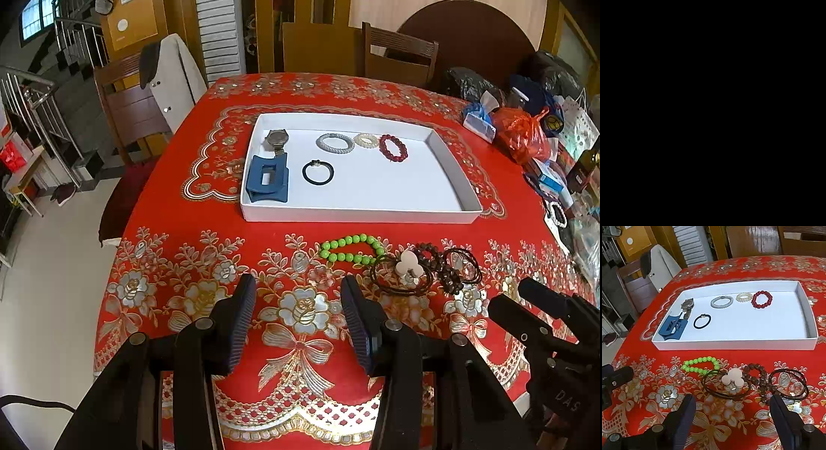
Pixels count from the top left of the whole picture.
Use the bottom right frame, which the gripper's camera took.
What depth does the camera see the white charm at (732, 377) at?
around 24.5 centimetres
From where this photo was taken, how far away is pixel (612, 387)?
around 13.4 centimetres
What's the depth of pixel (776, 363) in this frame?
around 24.7 centimetres
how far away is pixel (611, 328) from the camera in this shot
around 213.6 centimetres
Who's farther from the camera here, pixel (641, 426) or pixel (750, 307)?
pixel (750, 307)
